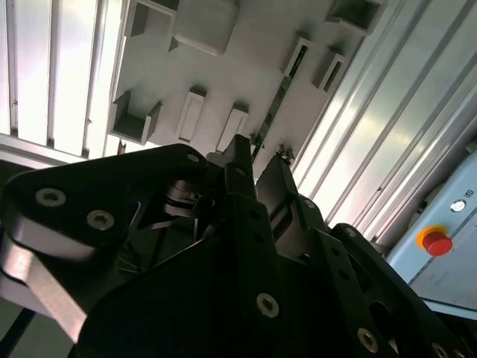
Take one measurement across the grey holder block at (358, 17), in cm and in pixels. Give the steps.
Real span ≈ 4.6 cm
Edges: (327, 17), (379, 17)
Apparent span = 379 - 327 = 52 px
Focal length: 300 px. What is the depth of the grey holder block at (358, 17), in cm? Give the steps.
Depth = focal length * real span / apparent span = 300 * 4.6 / 52 = 26.5 cm
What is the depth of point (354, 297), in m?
0.076
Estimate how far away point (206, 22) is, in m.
0.147
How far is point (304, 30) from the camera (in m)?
0.274
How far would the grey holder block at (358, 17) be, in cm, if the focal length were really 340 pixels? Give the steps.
Depth = focal length * real span / apparent span = 340 * 4.6 / 52 = 30.1 cm
